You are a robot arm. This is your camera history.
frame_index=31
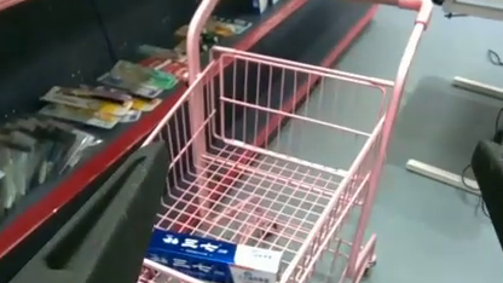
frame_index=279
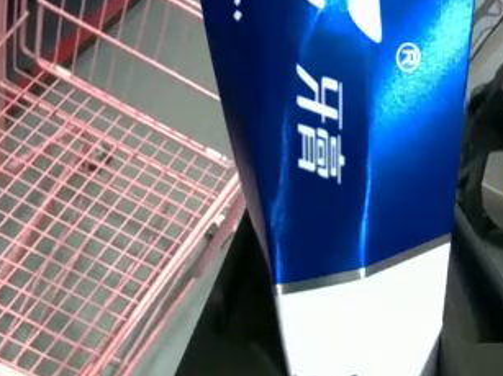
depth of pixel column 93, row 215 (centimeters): 133.3
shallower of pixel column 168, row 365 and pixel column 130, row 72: pixel column 168, row 365
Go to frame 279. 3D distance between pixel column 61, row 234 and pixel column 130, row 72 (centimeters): 50.3
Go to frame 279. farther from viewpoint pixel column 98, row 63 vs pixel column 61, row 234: pixel column 98, row 63
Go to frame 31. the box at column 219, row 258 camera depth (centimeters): 58.7
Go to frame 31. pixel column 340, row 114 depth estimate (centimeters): 186.9
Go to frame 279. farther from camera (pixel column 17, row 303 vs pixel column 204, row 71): pixel column 204, row 71
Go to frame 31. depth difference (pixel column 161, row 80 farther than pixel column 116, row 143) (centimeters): 17.7
